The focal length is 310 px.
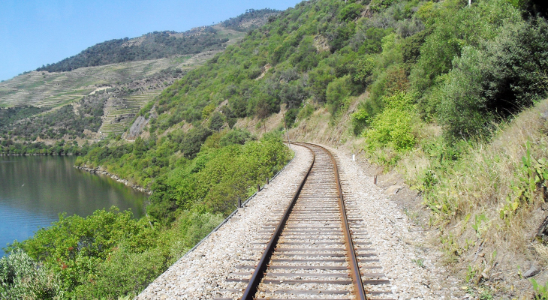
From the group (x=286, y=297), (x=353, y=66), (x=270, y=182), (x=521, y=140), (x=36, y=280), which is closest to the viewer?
(x=286, y=297)

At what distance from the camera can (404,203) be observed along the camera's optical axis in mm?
9328

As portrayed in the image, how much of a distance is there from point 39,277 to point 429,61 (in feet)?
70.5

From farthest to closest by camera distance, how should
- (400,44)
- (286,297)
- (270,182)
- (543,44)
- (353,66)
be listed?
(353,66) > (400,44) > (270,182) > (543,44) > (286,297)

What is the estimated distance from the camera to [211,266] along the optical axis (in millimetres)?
5926

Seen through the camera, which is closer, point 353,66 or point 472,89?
point 472,89

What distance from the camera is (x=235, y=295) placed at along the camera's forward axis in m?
4.74

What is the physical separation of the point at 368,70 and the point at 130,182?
53.5 metres

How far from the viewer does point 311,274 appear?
519 centimetres

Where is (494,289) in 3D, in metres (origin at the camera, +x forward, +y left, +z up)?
(4.29, -3.01, -1.90)

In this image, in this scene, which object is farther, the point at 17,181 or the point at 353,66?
the point at 17,181

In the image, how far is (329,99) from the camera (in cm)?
3694

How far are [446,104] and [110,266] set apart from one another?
13.4m

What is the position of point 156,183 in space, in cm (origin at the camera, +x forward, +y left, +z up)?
(3822, 1432, -407)

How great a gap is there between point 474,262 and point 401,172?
23.9 ft

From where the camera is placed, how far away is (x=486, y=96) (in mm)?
9039

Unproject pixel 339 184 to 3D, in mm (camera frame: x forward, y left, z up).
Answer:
(12117, -2538, -1349)

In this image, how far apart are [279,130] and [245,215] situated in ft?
126

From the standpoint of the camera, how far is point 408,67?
24.0 meters

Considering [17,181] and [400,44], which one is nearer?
[400,44]

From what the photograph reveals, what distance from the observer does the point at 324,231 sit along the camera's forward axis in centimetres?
736

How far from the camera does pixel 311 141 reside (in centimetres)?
3919

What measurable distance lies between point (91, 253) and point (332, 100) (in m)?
27.6
